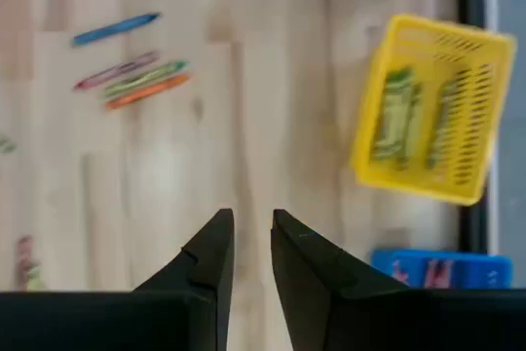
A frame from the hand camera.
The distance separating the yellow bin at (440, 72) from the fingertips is 0.332 meters.
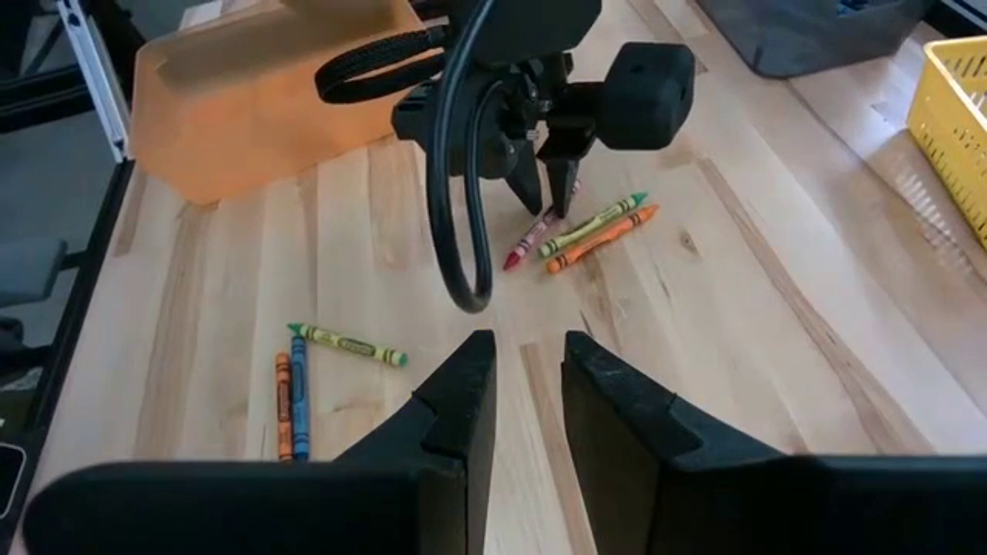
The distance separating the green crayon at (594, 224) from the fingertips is 0.256 meters.
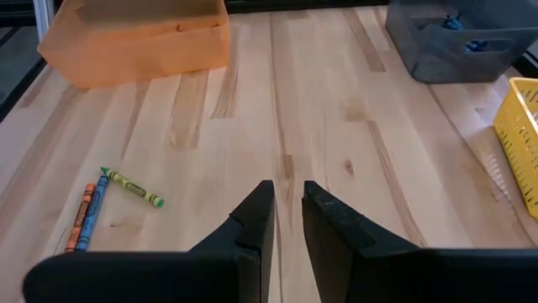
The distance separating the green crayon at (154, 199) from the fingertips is 0.215 meters.
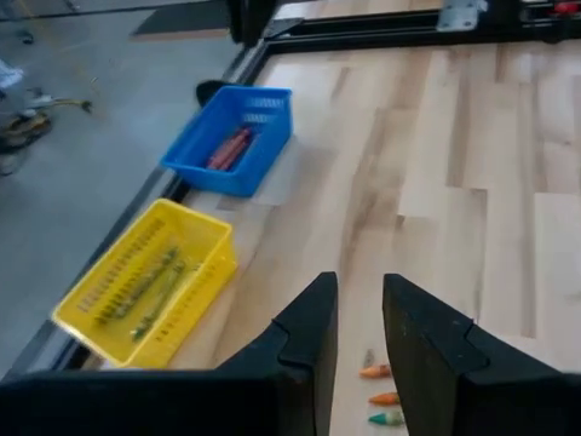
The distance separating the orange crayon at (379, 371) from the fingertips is 0.237 meters.
